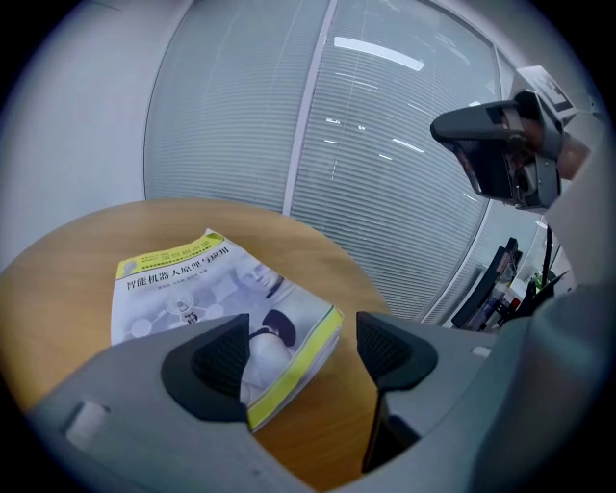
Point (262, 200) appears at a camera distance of 65.2 cm.
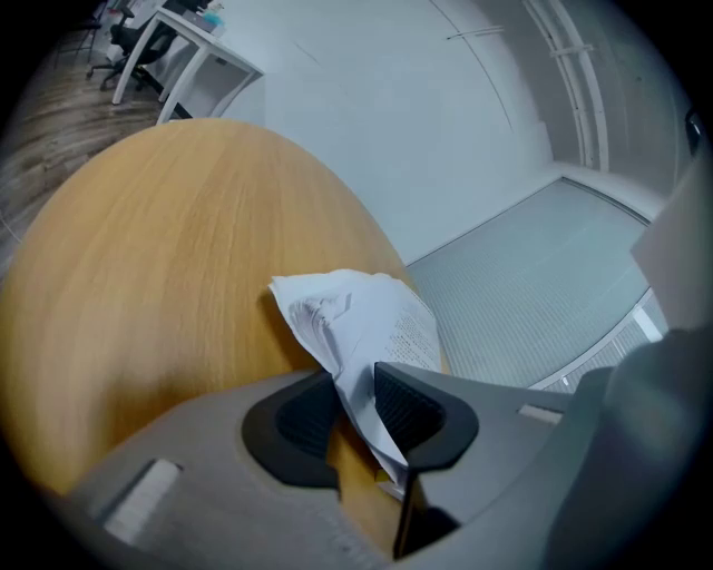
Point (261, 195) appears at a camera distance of 15.5 cm.
